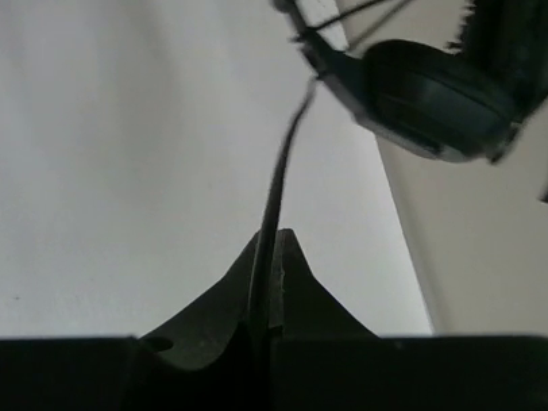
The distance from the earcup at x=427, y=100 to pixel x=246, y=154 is 0.366 meters.
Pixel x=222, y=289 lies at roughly 0.100 meters from the camera.
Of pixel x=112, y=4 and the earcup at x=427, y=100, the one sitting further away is pixel x=112, y=4.
